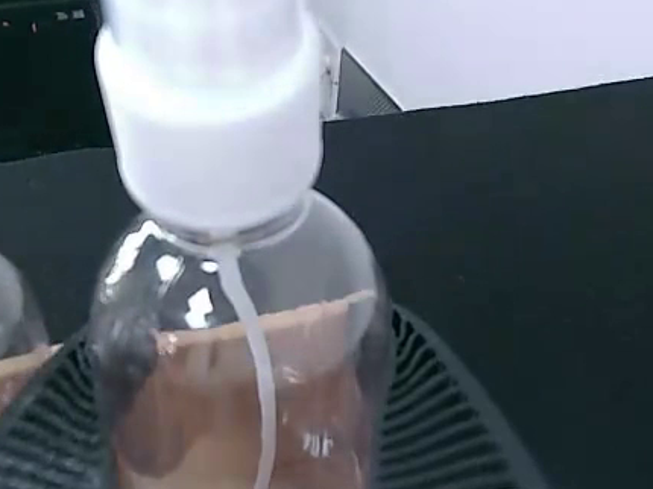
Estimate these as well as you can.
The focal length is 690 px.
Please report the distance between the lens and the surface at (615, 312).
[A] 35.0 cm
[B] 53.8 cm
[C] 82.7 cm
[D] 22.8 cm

D

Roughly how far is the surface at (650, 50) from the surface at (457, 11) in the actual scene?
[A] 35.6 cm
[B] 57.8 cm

A

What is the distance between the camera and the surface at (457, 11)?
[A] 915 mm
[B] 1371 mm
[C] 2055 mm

A

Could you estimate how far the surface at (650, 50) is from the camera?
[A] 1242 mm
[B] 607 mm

B

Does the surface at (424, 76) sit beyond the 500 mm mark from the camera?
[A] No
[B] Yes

B

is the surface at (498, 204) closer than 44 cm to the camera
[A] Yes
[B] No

A

